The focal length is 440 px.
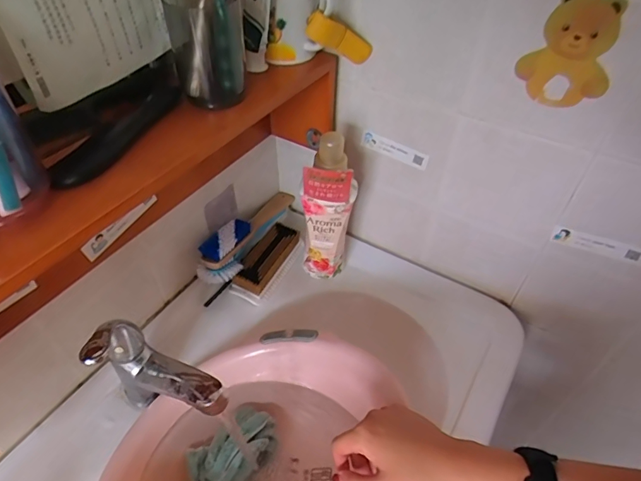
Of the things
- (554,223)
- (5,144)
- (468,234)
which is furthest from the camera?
(468,234)

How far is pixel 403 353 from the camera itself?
69.4 cm

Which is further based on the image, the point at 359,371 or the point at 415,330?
the point at 415,330

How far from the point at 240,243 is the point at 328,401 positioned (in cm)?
27.2

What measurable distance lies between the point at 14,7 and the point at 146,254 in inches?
12.50

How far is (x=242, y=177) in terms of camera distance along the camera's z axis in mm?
695

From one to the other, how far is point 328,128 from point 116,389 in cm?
46.8

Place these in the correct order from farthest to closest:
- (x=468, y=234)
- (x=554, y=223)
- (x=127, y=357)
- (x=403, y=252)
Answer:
(x=403, y=252), (x=468, y=234), (x=554, y=223), (x=127, y=357)

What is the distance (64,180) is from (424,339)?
543 mm

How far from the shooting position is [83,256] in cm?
47.2

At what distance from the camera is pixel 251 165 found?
704 mm

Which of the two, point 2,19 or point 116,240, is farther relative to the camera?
point 116,240

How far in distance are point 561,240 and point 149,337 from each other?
0.591 metres

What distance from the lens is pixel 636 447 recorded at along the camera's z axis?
703mm

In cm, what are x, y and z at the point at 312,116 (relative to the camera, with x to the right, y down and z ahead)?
(-1.2, -17.8, 63.3)

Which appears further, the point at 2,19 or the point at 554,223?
the point at 554,223

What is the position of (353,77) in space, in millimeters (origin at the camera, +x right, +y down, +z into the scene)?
(43, -217, 590)

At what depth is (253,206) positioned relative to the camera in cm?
75.4

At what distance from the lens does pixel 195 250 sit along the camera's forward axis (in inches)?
26.10

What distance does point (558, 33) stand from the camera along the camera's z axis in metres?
0.441

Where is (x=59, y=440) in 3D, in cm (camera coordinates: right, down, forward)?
(-32.6, 25.1, 53.1)

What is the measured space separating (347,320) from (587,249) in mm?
354

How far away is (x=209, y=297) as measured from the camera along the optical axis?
678 millimetres
